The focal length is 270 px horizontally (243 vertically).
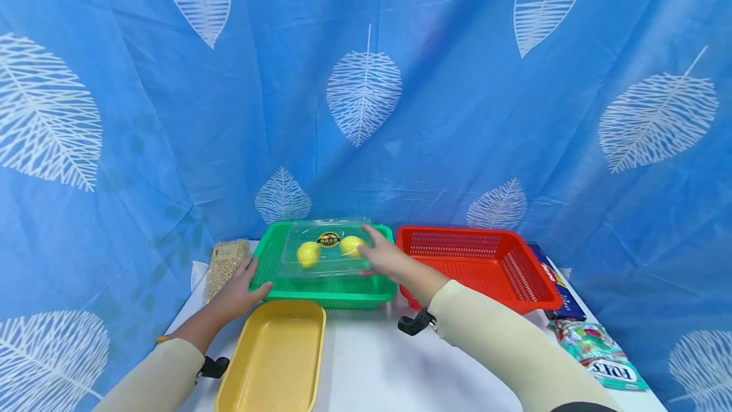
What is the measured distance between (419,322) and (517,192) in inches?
19.78

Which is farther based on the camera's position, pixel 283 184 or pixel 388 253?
pixel 283 184

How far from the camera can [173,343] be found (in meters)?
0.406

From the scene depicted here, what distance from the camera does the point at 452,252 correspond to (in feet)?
2.695

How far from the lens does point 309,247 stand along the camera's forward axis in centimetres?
63.2

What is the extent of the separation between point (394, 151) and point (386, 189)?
12.4cm

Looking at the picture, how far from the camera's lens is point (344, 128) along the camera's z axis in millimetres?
618

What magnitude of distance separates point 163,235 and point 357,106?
0.517m

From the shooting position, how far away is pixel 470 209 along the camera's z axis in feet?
2.567

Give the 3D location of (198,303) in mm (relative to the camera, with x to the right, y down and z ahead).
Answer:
(-401, 262, 651)

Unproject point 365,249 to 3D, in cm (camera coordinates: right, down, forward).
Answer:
(0.4, 10.0, 55.7)

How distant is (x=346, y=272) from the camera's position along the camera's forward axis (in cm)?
59.4

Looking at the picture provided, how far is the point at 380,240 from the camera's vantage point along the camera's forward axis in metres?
0.570

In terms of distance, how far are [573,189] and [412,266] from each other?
550 millimetres

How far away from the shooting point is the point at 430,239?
30.91 inches

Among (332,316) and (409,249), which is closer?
(332,316)

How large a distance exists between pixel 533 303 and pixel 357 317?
0.406 m

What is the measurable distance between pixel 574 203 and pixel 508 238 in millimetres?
197

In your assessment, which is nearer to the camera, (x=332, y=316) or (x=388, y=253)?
(x=388, y=253)

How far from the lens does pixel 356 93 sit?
58.0 centimetres

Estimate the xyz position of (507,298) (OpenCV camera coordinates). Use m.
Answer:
(0.370, 0.264, 0.687)

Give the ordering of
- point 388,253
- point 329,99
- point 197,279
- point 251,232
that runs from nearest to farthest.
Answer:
point 388,253
point 329,99
point 197,279
point 251,232

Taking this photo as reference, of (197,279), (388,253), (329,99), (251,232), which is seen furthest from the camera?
(251,232)
